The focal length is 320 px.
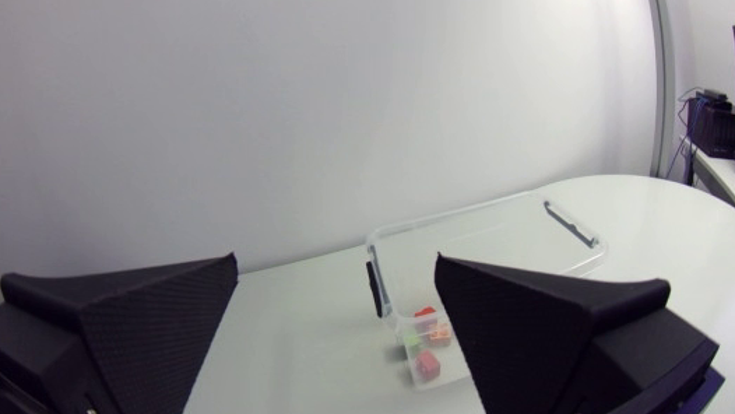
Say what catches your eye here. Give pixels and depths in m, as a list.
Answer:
- container (488, 227): 0.456 m

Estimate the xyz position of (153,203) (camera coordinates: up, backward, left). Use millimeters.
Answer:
(-1, -577, 464)

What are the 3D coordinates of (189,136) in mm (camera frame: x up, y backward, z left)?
(137, -546, 352)

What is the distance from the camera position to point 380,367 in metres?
0.427

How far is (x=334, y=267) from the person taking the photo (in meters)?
0.670

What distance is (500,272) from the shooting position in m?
0.076

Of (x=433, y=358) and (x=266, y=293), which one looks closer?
(x=433, y=358)

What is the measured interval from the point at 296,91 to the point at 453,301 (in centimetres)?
56.4

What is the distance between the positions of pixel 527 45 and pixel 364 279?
69.1 centimetres

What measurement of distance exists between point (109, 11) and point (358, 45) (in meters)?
0.533

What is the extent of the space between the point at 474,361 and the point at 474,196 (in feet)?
2.469

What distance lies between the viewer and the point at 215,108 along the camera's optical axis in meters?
0.540

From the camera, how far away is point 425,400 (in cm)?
36.3

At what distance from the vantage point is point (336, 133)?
2.062ft

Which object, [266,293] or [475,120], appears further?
[475,120]

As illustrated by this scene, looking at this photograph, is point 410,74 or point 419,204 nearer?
point 410,74

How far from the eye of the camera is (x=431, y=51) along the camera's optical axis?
1.995 feet

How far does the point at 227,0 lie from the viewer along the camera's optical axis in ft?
1.501
